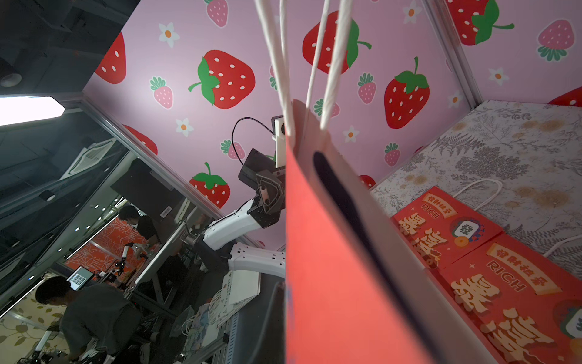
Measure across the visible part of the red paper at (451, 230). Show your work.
True span ≈ 19.5 cm
Edge pixels: (425, 193), (467, 253)
Span in pixels = √((467 − 425)² + (253 − 193)²) = 73 px
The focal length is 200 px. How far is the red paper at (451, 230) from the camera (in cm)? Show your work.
Depth = focal length × true span ÷ span in pixels = 200 × 19.5 ÷ 73 = 53.4 cm
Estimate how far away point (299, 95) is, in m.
0.720
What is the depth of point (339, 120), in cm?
76.1
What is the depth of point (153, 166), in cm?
77.3
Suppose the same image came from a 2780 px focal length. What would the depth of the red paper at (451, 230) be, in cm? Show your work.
Depth = focal length × true span ÷ span in pixels = 2780 × 19.5 ÷ 73 = 742.6 cm
